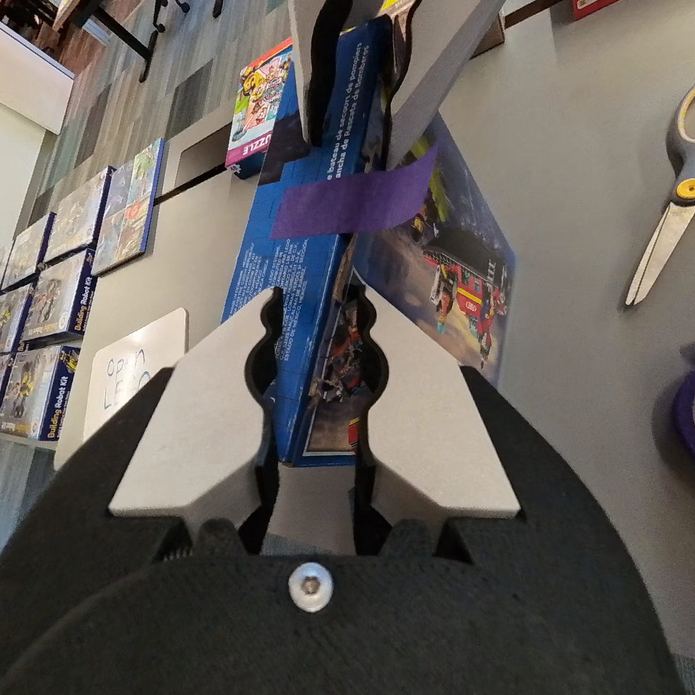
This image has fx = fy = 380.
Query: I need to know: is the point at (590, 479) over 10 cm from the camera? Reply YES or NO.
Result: YES.
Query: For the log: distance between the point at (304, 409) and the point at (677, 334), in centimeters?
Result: Approximately 30.5 cm.
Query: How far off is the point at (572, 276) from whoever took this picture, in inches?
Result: Roughly 13.3 in from the viewpoint.
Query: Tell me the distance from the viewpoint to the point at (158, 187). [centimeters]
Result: It's 80.4 cm away.
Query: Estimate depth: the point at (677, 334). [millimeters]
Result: Around 295 mm.
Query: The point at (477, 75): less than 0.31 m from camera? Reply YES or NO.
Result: NO.
